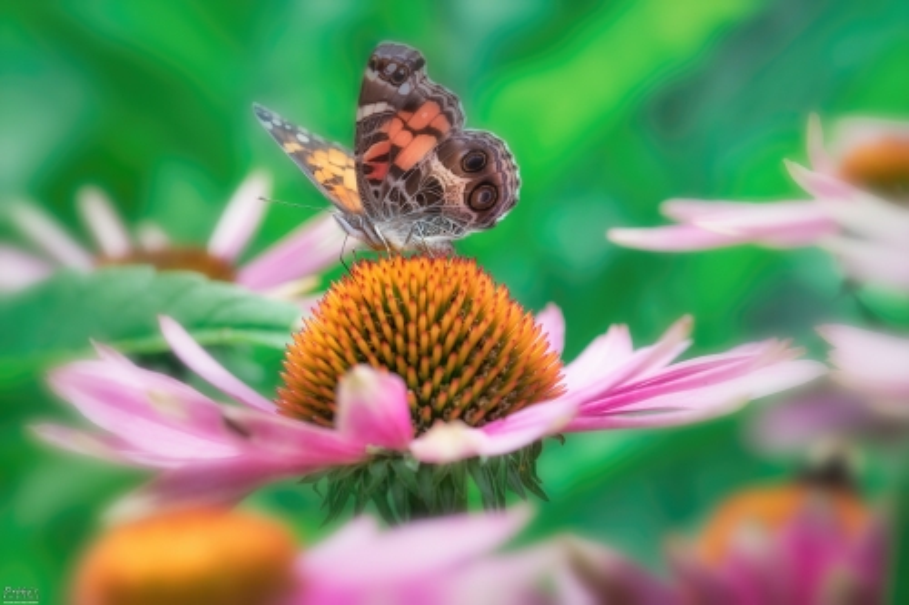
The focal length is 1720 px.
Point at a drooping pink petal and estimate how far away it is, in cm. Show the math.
Position in the image: (695, 395)
Opposite edges: (568, 427), (822, 366)
Size in the image = √((822 - 568)² + (427 - 366)²) = 261 px
Actual size ≈ 2.7 cm
Distance from the camera = focal length · actual size / size in the image = 1720 · 2.7 / 261 = 17.8 cm
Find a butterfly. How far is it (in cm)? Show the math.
Position in the image: (406, 160)
Opposite edges: (257, 104), (509, 209)
Size in the image = √((509 - 257)² + (209 - 104)²) = 273 px
Actual size ≈ 3.6 cm
Distance from the camera = focal length · actual size / size in the image = 1720 · 3.6 / 273 = 22.7 cm
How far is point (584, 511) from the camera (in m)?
0.29
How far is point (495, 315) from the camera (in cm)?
20.1
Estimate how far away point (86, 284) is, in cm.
18.6
